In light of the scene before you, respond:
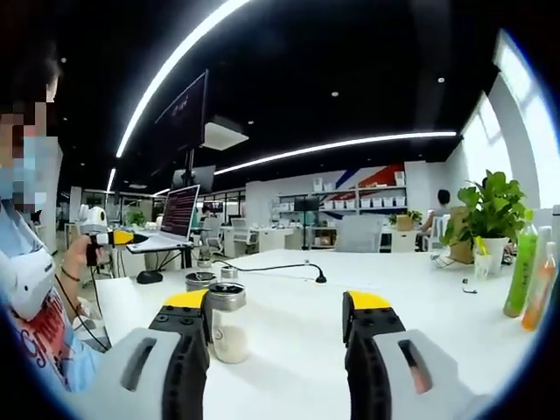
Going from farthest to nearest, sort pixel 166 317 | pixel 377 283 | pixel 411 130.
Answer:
1. pixel 411 130
2. pixel 377 283
3. pixel 166 317

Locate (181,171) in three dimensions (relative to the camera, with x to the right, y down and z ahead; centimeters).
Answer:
(-114.8, -45.5, 195.0)

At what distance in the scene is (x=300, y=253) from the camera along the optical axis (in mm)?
1170

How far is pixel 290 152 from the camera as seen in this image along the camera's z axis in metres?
4.043

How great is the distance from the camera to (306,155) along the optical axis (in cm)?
485.9

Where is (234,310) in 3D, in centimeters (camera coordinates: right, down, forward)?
(-5.4, 12.6, 20.1)

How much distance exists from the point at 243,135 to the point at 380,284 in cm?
330.2

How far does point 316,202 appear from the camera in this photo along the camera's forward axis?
13.214ft

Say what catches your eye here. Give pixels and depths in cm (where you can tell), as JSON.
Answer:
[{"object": "black ceiling", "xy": [332, 52]}, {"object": "silver metal cap", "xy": [229, 297], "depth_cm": 20.1}, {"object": "white table", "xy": [289, 289], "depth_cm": 53.4}]

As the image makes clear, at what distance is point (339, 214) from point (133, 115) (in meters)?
5.316

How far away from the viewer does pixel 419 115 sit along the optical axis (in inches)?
91.07

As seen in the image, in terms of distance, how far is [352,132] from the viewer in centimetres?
336.0

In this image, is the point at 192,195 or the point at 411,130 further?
the point at 411,130

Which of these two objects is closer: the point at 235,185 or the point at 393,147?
the point at 393,147

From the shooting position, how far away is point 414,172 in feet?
12.867

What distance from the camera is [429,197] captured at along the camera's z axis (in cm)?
362.9

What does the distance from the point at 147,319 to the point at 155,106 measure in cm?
301.4

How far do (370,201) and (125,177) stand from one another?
7.045 meters
